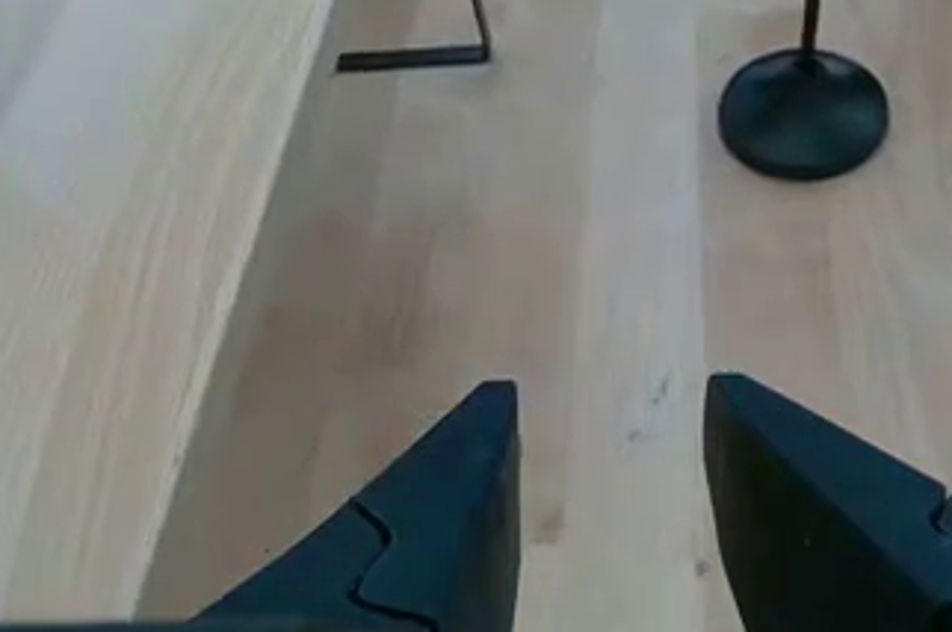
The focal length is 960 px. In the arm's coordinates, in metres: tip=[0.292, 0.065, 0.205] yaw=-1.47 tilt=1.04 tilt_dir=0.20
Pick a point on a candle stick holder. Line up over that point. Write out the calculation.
Candle stick holder: pixel (805, 101)
Spot straight below the gripper: below the picture
Gap right in the picture ≈ 0.078 m
Gap up in the picture ≈ 0.240 m
Picture right, in the arm's axes = (cos(yaw), sin(yaw)) = (cos(-1.47), sin(-1.47)) = (0.101, -0.995)
Picture up, in the arm's axes = (-sin(yaw), cos(yaw)) = (0.995, 0.101)
Move = gap right · picture right + gap up · picture up = 0.078 · (0.101, -0.995) + 0.240 · (0.995, 0.101) = (0.247, -0.053) m
Target = tip + move = (0.292, 0.065) + (0.247, -0.053) = (0.539, 0.012) m
Distance to move = √(0.247² + (-0.053)²) = 0.253 m
Lined up to begin with (within 0.02 m)? 0.253 ≥ 0.02, so no
